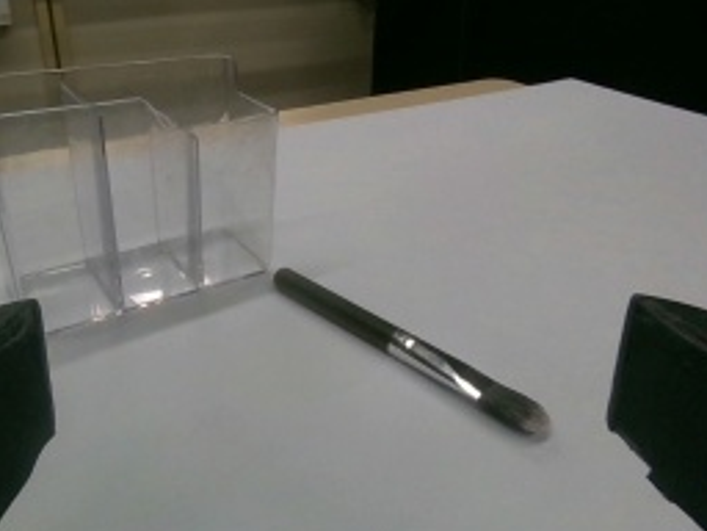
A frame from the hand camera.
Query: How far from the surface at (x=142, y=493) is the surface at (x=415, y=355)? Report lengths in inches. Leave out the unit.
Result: 4.9
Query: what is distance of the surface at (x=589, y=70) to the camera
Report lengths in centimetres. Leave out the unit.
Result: 130.6
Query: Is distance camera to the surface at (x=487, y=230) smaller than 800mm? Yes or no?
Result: Yes
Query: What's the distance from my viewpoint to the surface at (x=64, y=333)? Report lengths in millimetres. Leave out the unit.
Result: 257
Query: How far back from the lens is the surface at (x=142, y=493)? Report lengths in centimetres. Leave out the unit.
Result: 19.2
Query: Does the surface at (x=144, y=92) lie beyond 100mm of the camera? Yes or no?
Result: Yes
